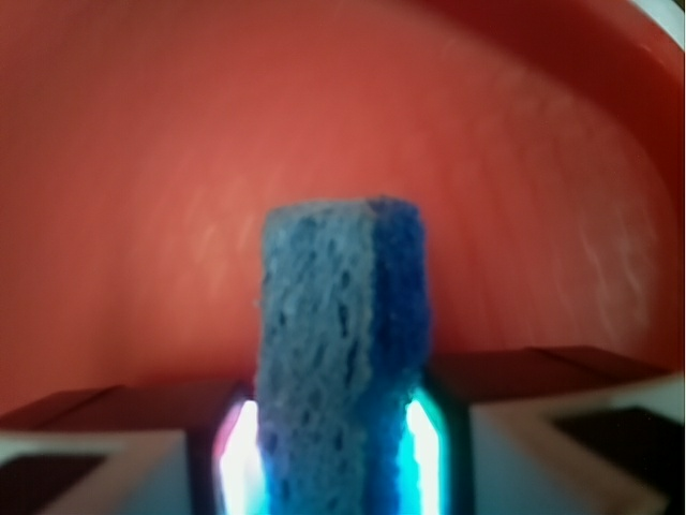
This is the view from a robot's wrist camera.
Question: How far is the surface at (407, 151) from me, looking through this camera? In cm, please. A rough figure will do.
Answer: approx. 9 cm

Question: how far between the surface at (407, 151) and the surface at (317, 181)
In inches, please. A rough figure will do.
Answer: approx. 1 in

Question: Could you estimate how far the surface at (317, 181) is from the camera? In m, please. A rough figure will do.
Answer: approx. 0.09 m

